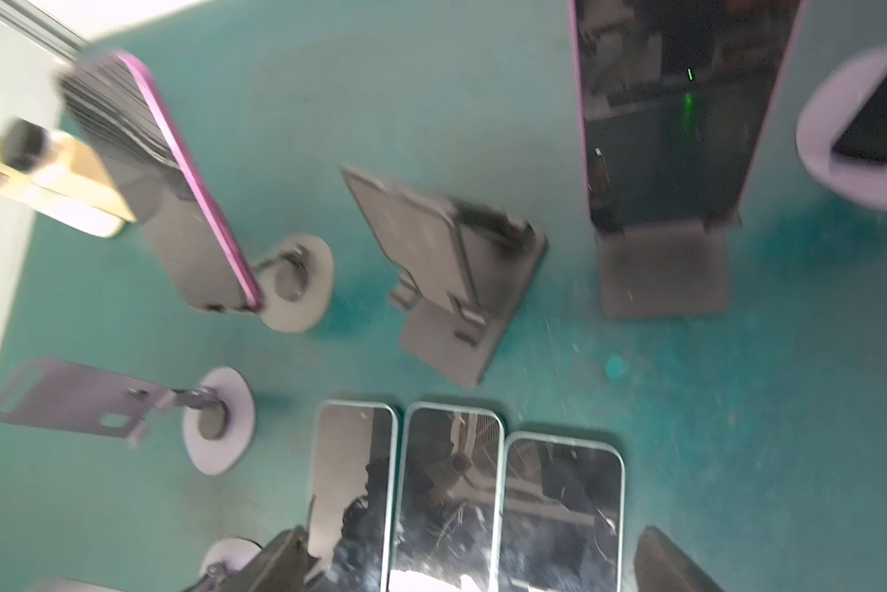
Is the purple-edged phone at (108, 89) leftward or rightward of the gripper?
Easy: left.

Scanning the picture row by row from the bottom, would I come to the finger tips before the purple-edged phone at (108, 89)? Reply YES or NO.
YES.

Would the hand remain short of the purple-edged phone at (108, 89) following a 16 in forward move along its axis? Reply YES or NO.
NO.

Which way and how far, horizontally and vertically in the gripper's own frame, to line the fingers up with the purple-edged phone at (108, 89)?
Move 7.8 in to the left and 4.1 in up.

